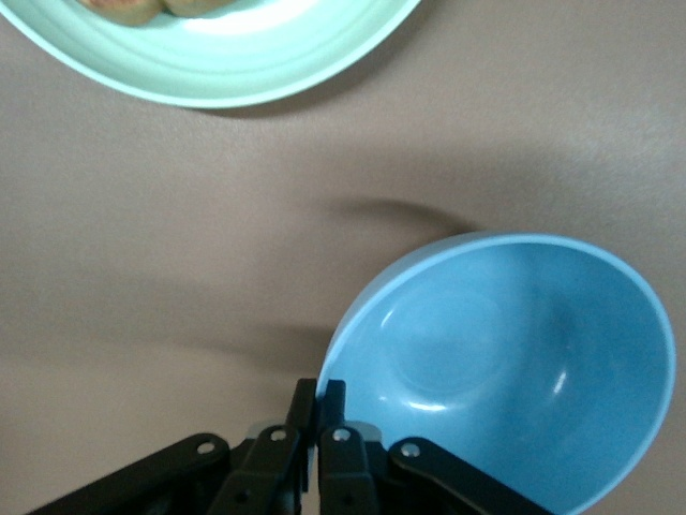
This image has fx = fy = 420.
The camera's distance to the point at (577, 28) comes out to 17.0 centimeters.
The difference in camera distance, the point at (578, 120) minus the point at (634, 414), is 3.4 centimeters.
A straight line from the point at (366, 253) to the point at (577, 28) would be 13.0 centimeters long.
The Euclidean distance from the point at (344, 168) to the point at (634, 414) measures 14.8 centimeters.
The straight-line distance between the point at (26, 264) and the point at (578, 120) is 27.1 centimeters.
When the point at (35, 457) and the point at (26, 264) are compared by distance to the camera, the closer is the point at (26, 264).
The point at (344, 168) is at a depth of 18.9 centimeters.
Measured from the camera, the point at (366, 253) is 20.0 centimeters away.
